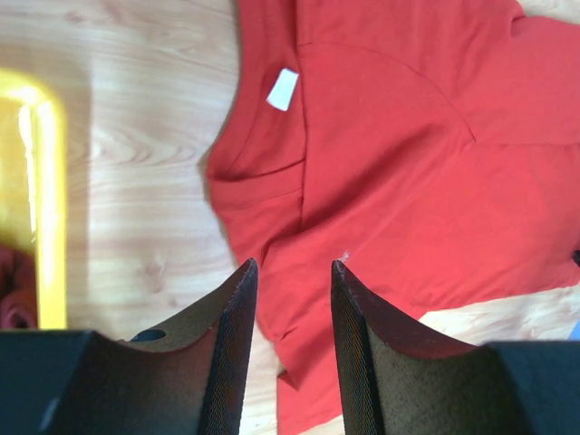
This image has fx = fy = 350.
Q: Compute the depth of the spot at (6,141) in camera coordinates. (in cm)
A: 19.5 centimeters.
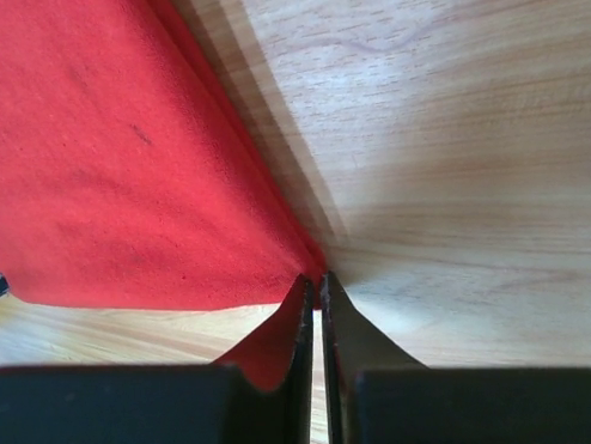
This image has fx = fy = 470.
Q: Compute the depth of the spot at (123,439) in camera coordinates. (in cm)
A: 3.1 centimeters.
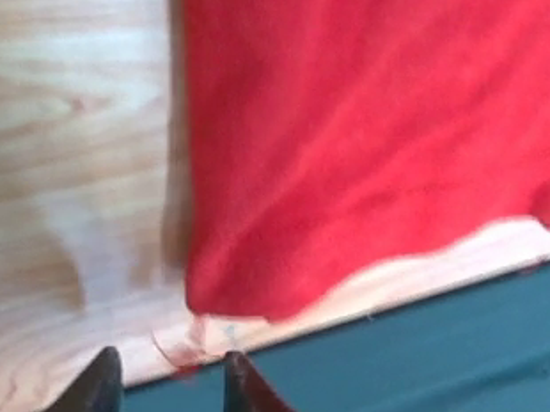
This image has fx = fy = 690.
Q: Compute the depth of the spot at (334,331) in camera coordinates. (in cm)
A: 19.6 centimeters.
